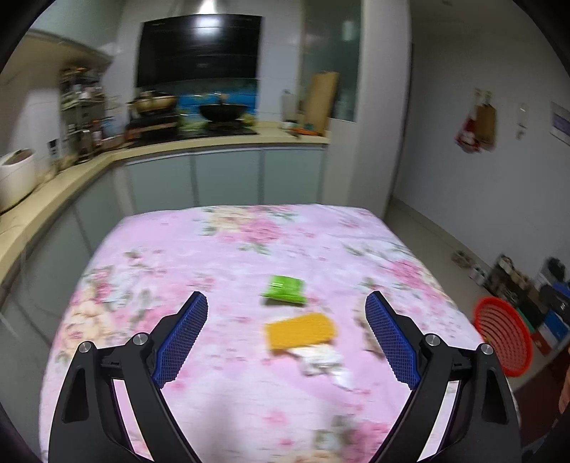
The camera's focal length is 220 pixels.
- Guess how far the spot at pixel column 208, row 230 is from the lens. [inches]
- 16.6 in.
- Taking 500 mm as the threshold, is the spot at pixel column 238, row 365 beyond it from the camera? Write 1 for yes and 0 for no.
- 0
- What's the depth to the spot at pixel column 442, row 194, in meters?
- 1.779 m.
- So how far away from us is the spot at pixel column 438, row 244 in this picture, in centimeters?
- 173.4 cm.
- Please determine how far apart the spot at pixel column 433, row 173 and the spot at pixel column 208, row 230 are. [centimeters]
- 229.1 cm.
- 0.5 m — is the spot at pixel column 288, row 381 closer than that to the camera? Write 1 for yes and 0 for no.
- 1
